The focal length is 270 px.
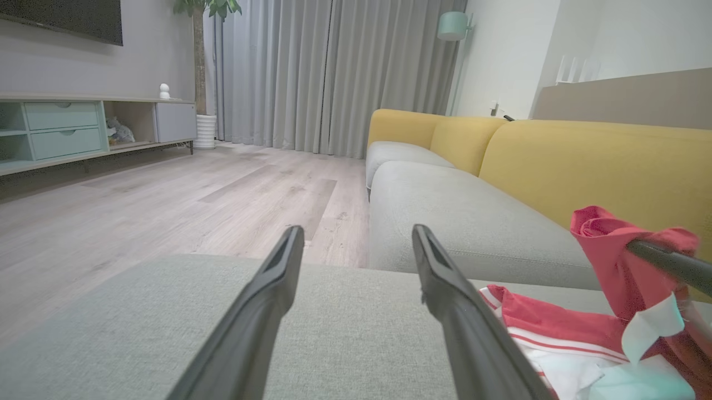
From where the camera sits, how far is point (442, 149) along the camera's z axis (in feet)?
7.46

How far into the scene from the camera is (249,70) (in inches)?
130.08

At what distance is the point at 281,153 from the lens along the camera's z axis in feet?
10.60

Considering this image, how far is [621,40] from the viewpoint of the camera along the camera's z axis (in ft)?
4.34

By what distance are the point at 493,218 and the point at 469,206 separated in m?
0.08

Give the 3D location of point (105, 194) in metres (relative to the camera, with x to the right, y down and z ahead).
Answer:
(-1.381, -0.098, 1.450)

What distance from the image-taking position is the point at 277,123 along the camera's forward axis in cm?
349.1

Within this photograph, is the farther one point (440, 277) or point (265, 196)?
point (265, 196)

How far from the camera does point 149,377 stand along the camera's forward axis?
20.8 centimetres

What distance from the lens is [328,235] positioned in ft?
4.38

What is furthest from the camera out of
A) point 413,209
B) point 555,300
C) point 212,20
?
point 212,20

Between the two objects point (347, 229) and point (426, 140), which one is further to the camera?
point (426, 140)

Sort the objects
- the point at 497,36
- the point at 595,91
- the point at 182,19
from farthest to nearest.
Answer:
1. the point at 182,19
2. the point at 497,36
3. the point at 595,91

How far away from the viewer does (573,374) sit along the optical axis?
21.5 cm

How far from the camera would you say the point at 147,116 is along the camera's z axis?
204.2cm

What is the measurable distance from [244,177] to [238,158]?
74.6 cm

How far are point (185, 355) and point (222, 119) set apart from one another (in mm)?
3841

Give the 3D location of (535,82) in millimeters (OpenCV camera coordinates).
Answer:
(1087, -784, 1606)

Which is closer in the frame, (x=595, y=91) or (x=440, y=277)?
(x=440, y=277)

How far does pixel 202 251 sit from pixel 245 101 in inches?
115.43

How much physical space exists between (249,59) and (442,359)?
152.25 inches

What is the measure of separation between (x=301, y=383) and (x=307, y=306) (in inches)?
3.89

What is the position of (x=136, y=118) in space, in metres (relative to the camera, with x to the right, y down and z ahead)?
(-1.704, -0.729, 2.048)
